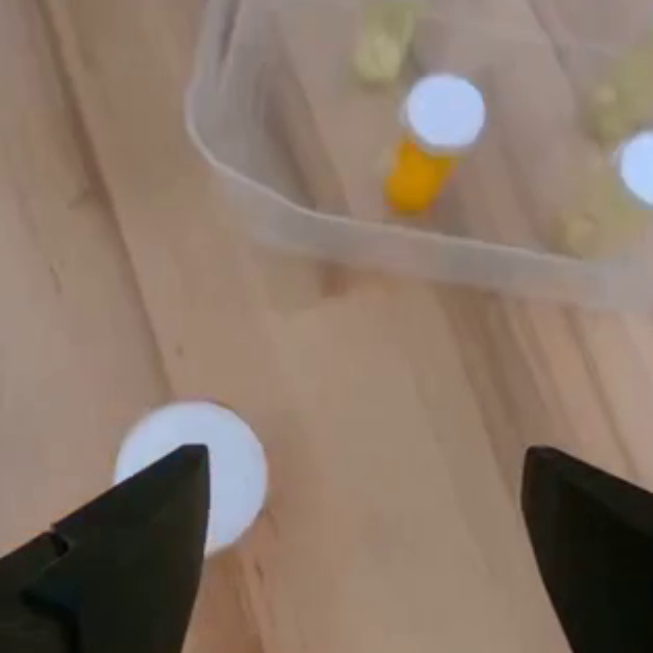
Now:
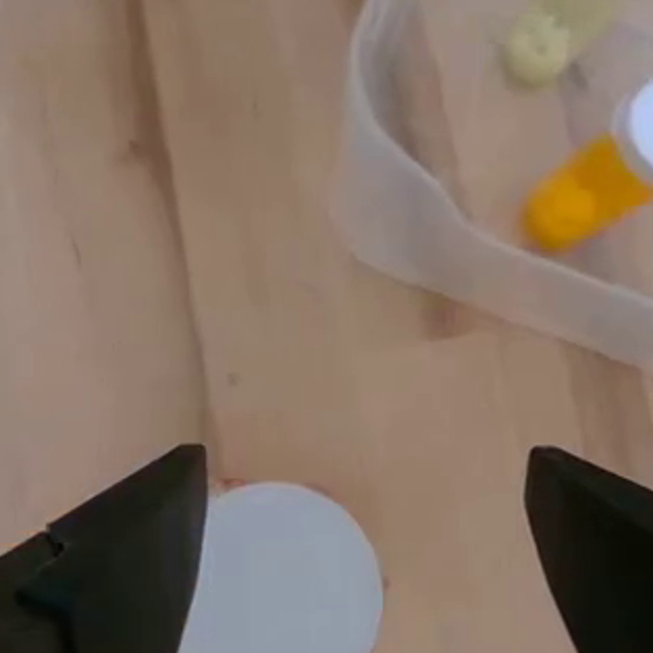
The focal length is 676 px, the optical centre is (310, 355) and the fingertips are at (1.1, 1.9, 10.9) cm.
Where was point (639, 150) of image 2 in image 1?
[419, 134]
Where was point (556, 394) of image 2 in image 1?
[436, 329]
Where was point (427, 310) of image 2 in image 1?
[320, 275]
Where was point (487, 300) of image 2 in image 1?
[363, 261]
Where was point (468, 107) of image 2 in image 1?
[331, 114]
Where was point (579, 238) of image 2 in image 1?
[427, 201]
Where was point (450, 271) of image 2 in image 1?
[328, 246]
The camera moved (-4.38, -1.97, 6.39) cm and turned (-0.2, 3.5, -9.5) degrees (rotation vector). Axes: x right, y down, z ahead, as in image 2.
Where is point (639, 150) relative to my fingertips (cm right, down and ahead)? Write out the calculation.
Same point in image 1: (419, 134)
Lens distortion: small
Without the rotation = (419, 134) rotated by (0.2, -3.5, 9.5) degrees = (412, 151)
Shift in x = 412 - 639 = -227 px
Pixels from centre = 412 - 310 = 102 px
Depth = (focal length × move right - pixels from centre × move ahead) / shift = (676 × (-4.38) - 102 × 6.39) / (-227) = (-2960.88 - 651.78) / (-227) = -3612.66 / (-227) = 15.9 cm
Right of the camera = (x - centre x) × depth / focal length = (639 - 310) × 15.9 / 676 = 7.7 cm
Down from the camera = (y - centre y) × depth / focal length = (150 - 355) × 15.9 / 676 = -4.8 cm
Offset = (right, down, depth) - fingertips = (7.7, -4.8, 15.9) - (1.1, 1.9, 10.9) = (6.6, -6.7, 5.0) cm
Would the fingertips close on that exact spot? no
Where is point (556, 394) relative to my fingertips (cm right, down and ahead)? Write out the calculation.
Same point in image 1: (436, 329)
Lens distortion: small
Without the rotation = (436, 329) rotated by (0.2, -3.5, 9.5) degrees = (397, 344)
Shift in x = 397 - 556 = -159 px
Pixels from centre = 397 - 310 = 87 px
Depth = (focal length × move right - pixels from centre × move ahead) / shift = (676 × (-4.38) - 87 × 6.39) / (-159) = (-2960.88 - 555.93) / (-159) = -3516.81 / (-159) = 22.1 cm
Right of the camera = (x - centre x) × depth / focal length = (556 - 310) × 22.1 / 676 = 8.0 cm
Down from the camera = (y - centre y) × depth / focal length = (394 - 355) × 22.1 / 676 = 1.3 cm
Offset = (right, down, depth) - fingertips = (8.0, 1.3, 22.1) - (1.1, 1.9, 10.9) = (6.9, -0.6, 11.2) cm
Would the fingertips close on that exact spot? no
